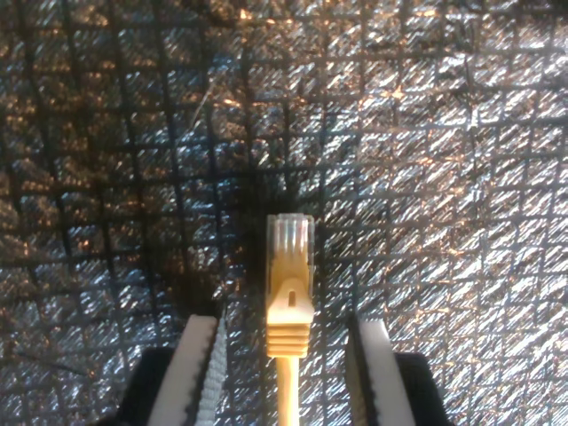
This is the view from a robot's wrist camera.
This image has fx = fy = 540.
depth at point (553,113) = 5 in.
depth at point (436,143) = 5 in.
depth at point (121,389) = 6 in.
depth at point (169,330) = 6 in.
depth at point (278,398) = 6 in.
